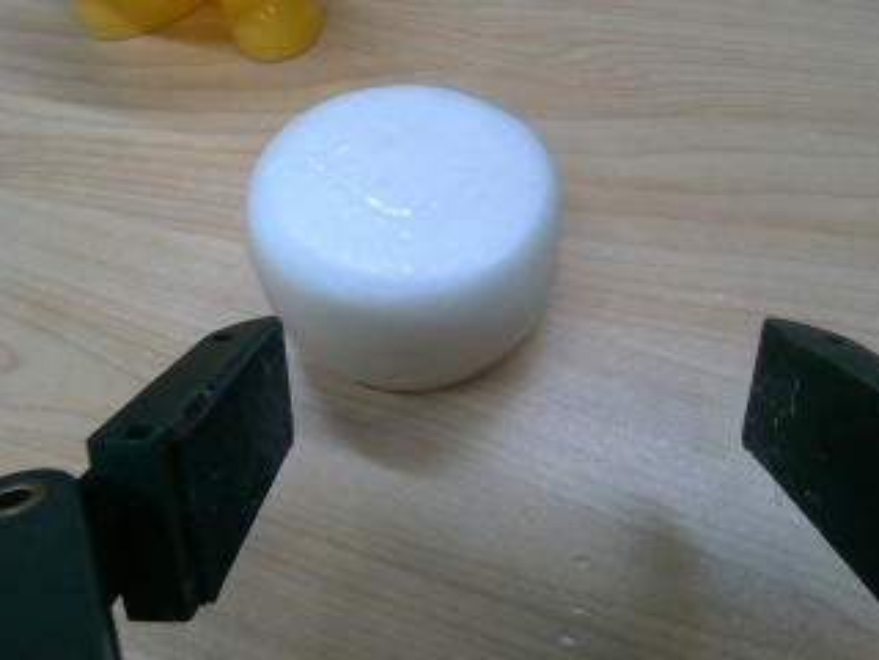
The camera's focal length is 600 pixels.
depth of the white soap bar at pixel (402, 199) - 4 inches
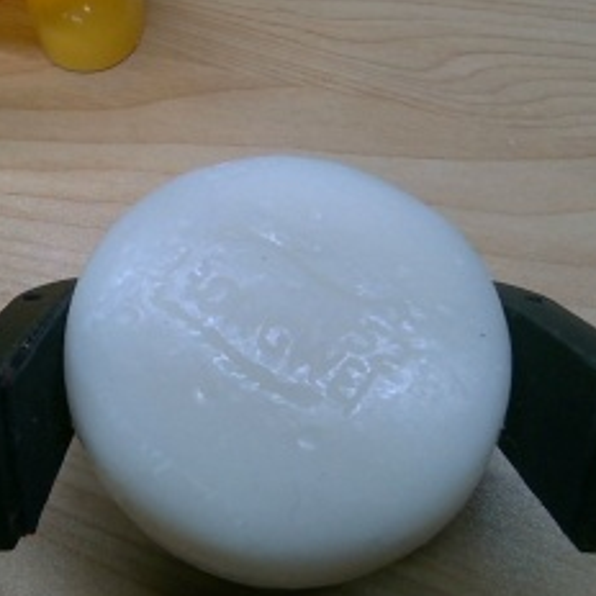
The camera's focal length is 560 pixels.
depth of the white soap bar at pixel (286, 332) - 3 inches
